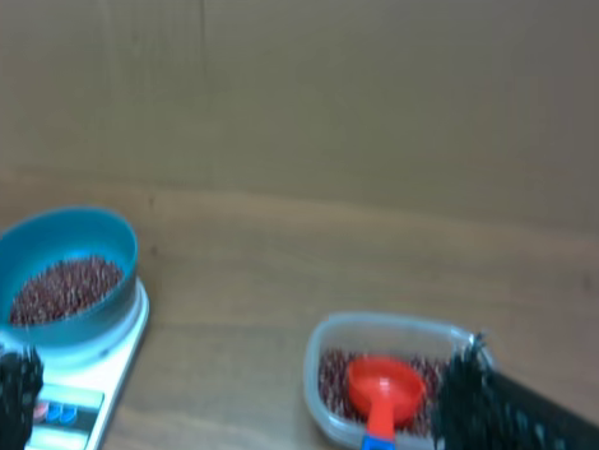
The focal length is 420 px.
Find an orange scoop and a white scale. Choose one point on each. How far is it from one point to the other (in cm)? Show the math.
Orange scoop: pixel (388, 388), depth: about 36.1 cm
White scale: pixel (87, 366), depth: about 41.3 cm
Offset across the image: about 28.3 cm
Depth offset = 41.3 - 36.1 = 5.2 cm
Straight-line distance = sqrt(offset across the image^2 + depth offset^2) = sqrt(28.3^2 + 5.2^2) = 28.8 cm
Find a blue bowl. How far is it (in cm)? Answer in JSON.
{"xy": [75, 231], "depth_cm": 48.6}
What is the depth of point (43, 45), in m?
0.584
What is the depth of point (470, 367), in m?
0.085
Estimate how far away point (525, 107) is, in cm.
50.1
